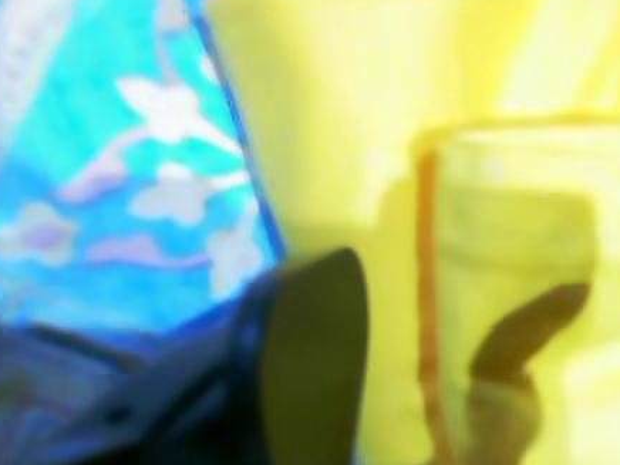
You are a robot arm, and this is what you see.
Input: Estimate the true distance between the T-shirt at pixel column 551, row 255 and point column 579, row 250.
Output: 0.007 meters
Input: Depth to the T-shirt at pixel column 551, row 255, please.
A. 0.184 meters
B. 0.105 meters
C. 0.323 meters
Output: A. 0.184 meters
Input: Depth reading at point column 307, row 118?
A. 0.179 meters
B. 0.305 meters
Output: A. 0.179 meters
